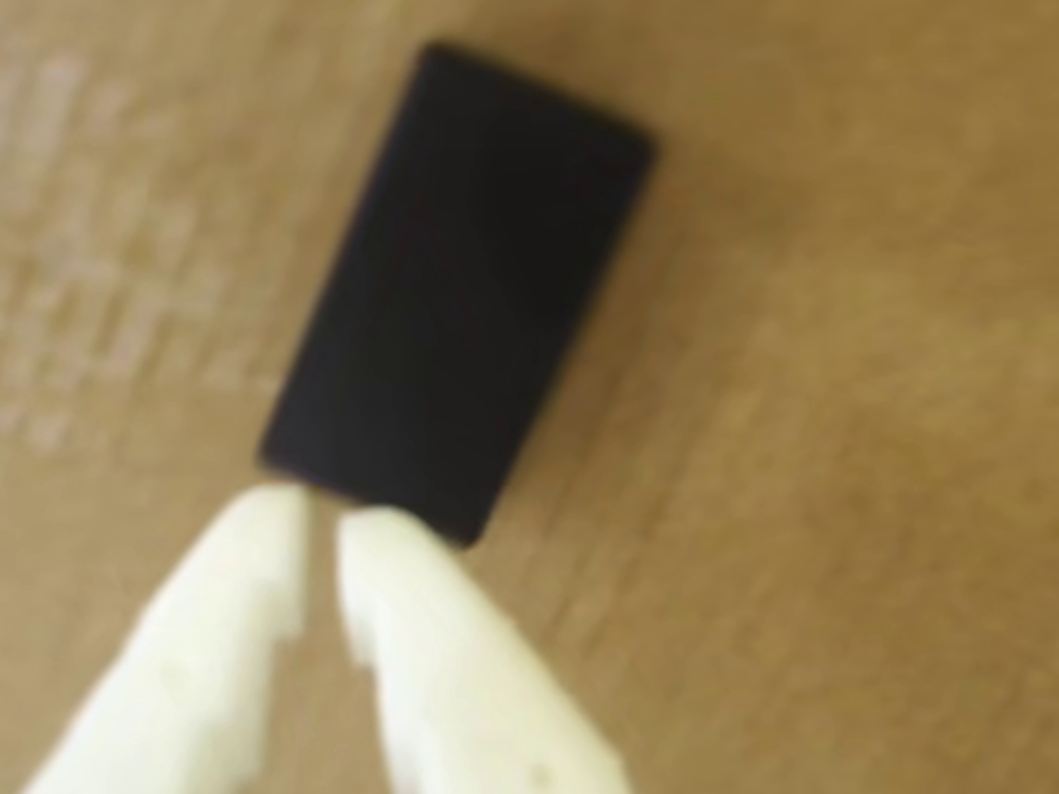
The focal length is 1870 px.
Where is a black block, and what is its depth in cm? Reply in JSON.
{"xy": [504, 187], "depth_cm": 15.6}
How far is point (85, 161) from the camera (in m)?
0.168
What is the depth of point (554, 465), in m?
0.176
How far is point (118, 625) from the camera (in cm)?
17.7
